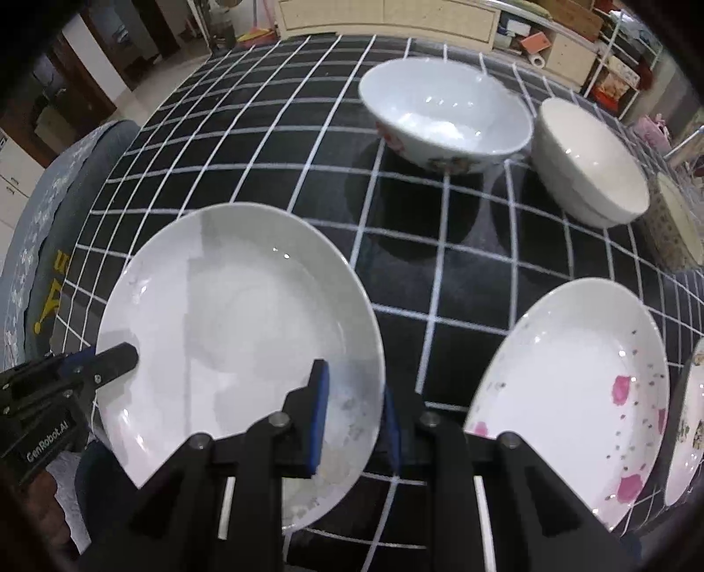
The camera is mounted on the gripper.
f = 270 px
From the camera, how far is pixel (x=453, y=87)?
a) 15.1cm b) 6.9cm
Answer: a
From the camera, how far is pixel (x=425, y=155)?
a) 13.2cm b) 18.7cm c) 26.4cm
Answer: a
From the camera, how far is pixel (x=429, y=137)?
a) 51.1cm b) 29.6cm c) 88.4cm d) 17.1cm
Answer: d
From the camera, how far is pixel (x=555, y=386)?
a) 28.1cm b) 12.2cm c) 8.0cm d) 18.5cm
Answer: b
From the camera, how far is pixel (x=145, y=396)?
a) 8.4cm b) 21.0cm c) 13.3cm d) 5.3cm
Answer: c
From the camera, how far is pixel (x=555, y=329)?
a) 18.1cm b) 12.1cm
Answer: b
